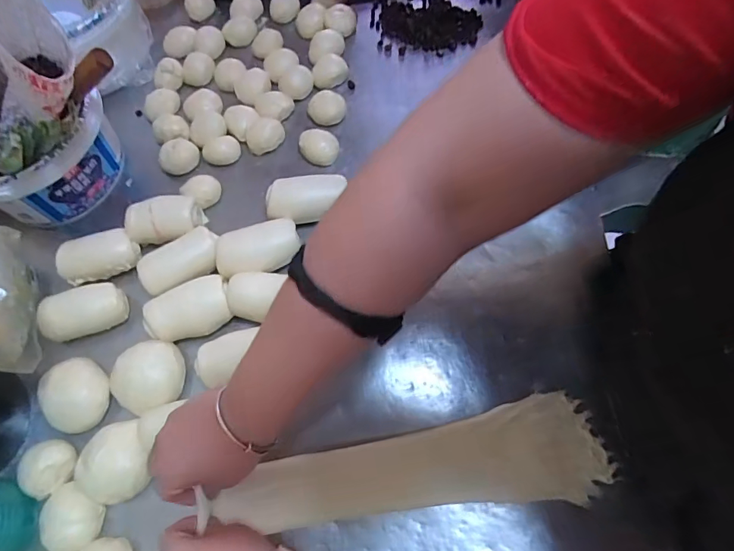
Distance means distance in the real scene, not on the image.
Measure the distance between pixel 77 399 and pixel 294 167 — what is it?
36.8 centimetres

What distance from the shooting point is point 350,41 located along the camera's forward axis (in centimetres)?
66.5

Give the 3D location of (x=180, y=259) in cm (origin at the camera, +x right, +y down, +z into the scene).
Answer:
(-22.1, -1.9, 49.8)

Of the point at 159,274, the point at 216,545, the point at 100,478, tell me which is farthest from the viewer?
the point at 159,274

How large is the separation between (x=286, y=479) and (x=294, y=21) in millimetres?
629

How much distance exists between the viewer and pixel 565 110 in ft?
0.710

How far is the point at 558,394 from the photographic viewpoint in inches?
18.23

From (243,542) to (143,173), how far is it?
49.6 centimetres

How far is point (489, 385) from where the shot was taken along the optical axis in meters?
0.472

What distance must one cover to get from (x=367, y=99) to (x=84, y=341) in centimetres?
47.8

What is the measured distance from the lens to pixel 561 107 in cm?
21.6

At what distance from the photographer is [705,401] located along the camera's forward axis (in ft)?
1.443

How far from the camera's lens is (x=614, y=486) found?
433mm

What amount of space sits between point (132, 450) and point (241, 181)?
1.129 feet

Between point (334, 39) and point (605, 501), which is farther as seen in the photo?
point (334, 39)

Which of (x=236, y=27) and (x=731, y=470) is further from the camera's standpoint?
(x=236, y=27)

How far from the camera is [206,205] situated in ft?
1.801

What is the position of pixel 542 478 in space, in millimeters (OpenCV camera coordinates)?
(155, 185, 425)

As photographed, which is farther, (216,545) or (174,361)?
(174,361)

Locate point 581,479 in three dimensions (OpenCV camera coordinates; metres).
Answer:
(0.190, 0.186, 0.430)

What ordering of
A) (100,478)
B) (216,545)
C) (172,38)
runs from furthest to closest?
(172,38) → (100,478) → (216,545)

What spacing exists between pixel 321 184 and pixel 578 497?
40.5cm

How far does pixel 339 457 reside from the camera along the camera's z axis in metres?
0.422
